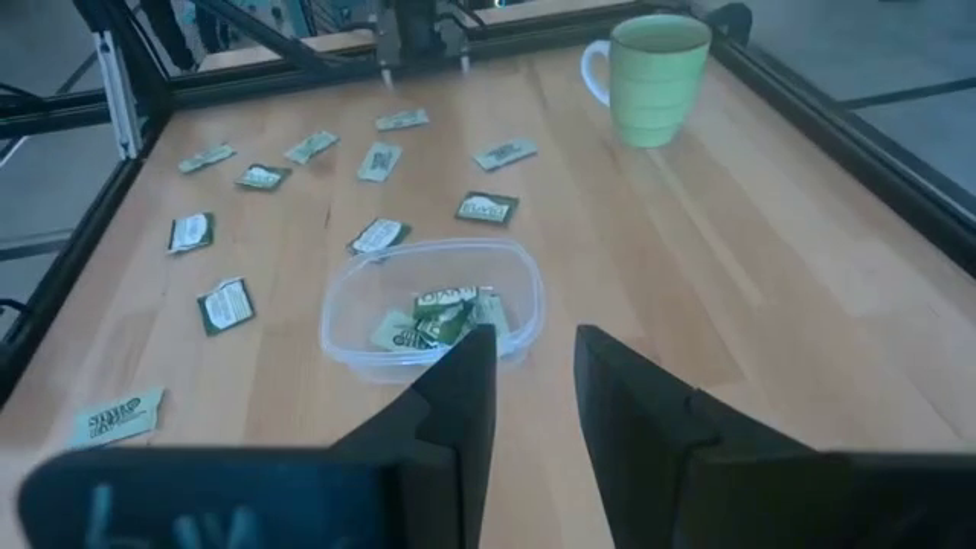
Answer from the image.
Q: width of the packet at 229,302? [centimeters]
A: My estimate is 3.9 centimeters.
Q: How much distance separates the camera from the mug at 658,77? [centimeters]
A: It's 43.6 centimeters away.
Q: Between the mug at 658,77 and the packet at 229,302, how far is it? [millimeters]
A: Somewhere around 414 millimeters.
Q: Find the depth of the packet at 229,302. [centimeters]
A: 40.3 centimeters.
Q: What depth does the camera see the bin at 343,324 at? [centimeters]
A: 35.1 centimeters or so.
